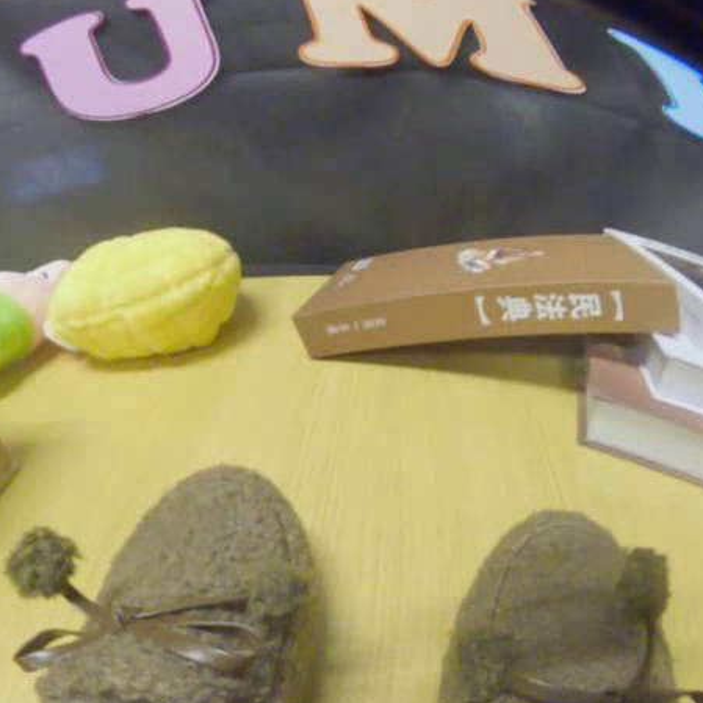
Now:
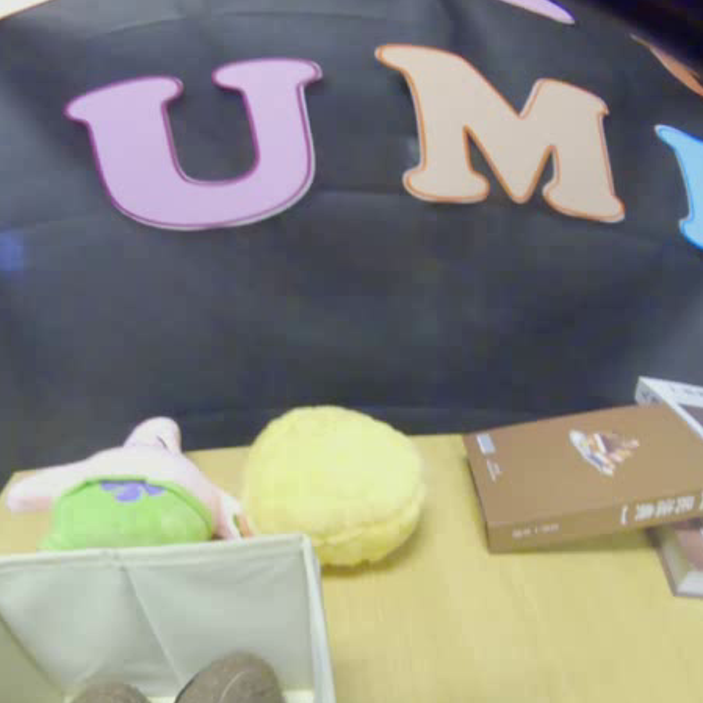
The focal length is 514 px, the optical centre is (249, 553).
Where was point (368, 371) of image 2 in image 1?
[306, 222]
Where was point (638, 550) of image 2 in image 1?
[545, 387]
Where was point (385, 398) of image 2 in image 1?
[319, 254]
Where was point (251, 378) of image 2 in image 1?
hidden
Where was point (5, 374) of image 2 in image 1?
out of view
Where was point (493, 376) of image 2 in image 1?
[442, 234]
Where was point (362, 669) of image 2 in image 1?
[86, 450]
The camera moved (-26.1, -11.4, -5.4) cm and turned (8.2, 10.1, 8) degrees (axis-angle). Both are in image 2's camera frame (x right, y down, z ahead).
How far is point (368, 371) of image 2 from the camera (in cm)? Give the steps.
Match in image 1: (306, 222)
Lens distortion: too large to triangulate
Depth by eye: about 64.4 cm
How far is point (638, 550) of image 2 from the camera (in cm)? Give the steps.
Match in image 1: (545, 387)
Lens distortion: too large to triangulate
Depth by eye: about 40.7 cm
